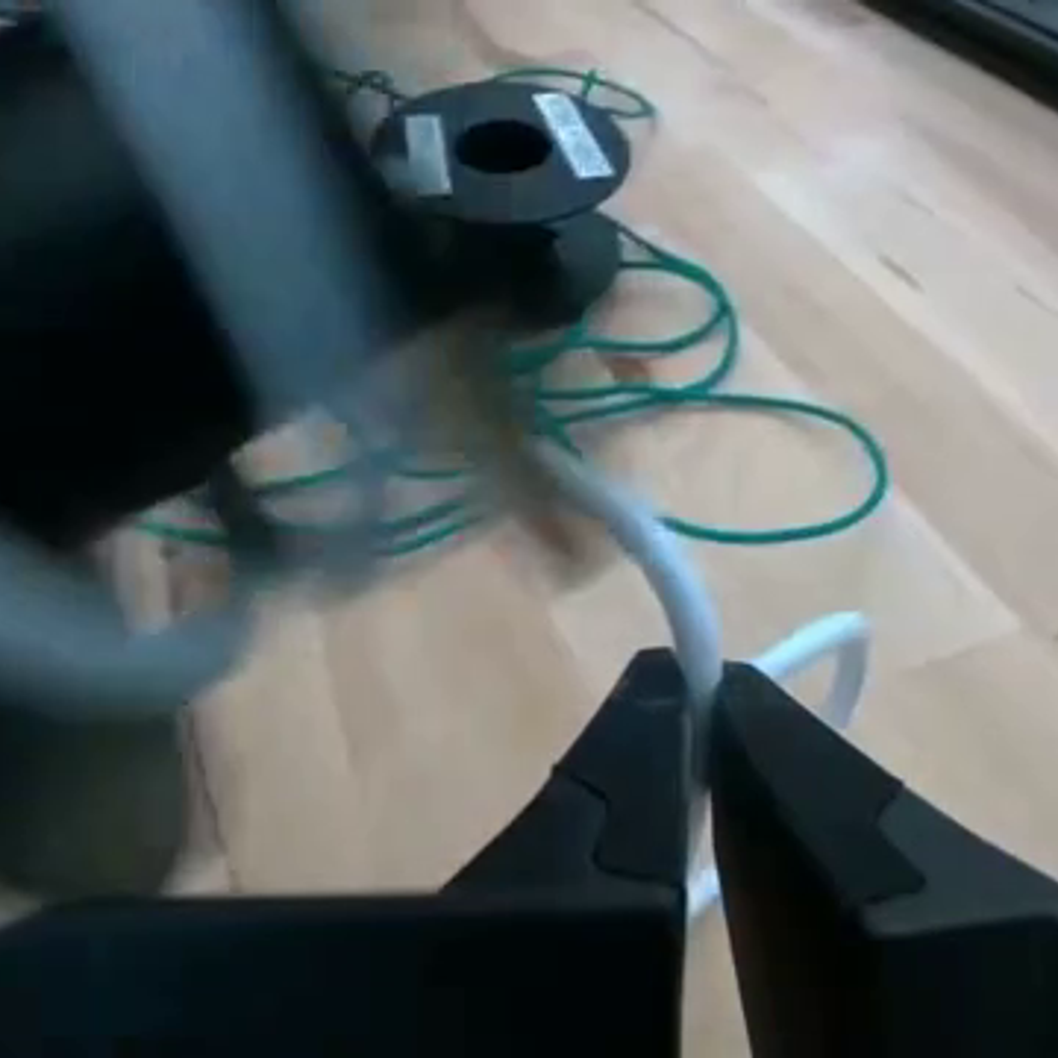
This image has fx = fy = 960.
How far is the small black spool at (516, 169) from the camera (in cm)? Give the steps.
Real size ≈ 6.9 cm
Edge pixels: (438, 91), (615, 268)
Apparent size = √((615 - 438)² + (268 - 91)²) = 250 px
Distance from the camera = focal length × real size / apparent size = 960 × 6.9 / 250 = 26.5 cm
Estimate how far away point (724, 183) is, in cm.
32.6
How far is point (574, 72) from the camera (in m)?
0.398
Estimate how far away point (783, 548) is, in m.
0.207
